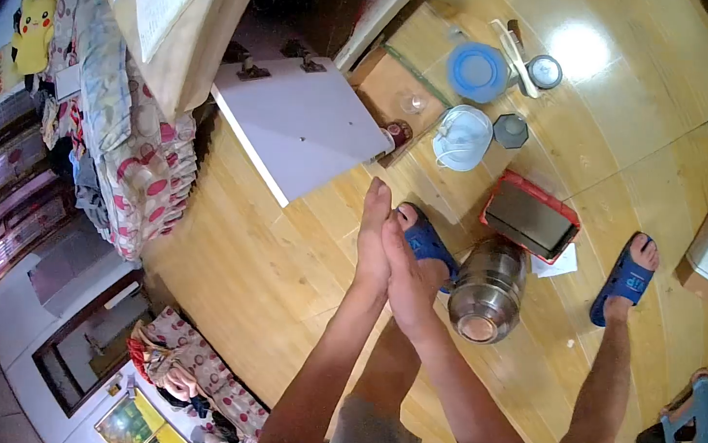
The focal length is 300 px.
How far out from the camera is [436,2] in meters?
0.501

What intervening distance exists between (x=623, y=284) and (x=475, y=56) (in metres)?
0.581

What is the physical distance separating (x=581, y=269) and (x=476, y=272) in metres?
0.294

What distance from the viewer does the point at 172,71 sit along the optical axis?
11.13 inches

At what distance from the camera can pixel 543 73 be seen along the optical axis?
17.10 inches

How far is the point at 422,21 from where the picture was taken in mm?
539

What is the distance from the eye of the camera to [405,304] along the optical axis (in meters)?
0.280

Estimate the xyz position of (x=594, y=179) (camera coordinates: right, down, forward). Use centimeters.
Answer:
(48.3, -9.9, 46.1)

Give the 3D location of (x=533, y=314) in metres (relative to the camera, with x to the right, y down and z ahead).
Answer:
(0.490, 0.250, 0.685)

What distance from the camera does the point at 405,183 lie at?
74.2cm

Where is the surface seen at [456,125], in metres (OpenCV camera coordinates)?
(0.209, -0.206, 0.580)

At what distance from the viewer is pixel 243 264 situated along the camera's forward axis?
1562mm

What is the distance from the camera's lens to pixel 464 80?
1.113ft

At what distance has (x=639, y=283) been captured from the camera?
419mm
